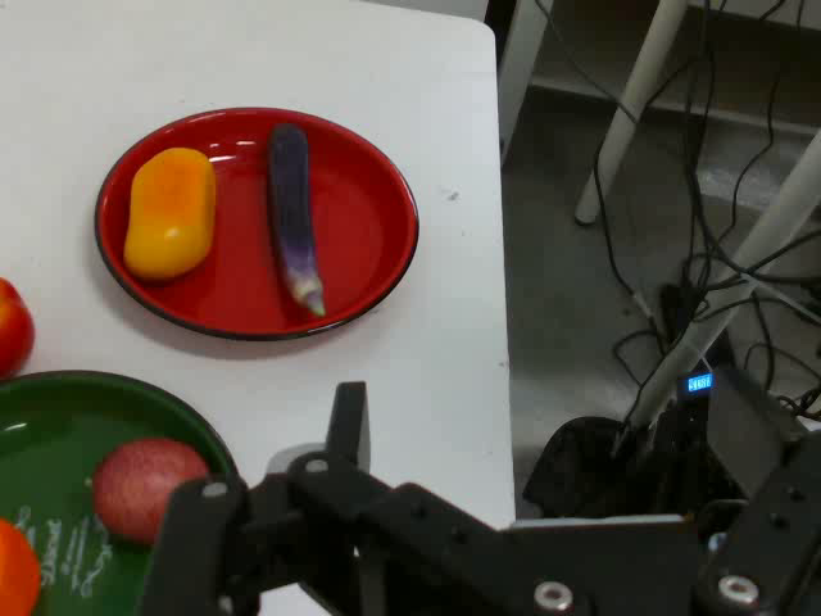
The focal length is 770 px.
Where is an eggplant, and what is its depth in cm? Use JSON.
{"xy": [293, 213], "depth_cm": 59.9}
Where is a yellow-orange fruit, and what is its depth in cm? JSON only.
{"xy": [169, 213], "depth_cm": 56.8}
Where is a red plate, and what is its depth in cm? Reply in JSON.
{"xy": [366, 218], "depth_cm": 65.2}
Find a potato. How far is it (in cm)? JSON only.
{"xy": [143, 485], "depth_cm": 43.7}
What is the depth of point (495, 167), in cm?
72.6
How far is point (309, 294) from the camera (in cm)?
55.7
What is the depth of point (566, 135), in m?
1.719
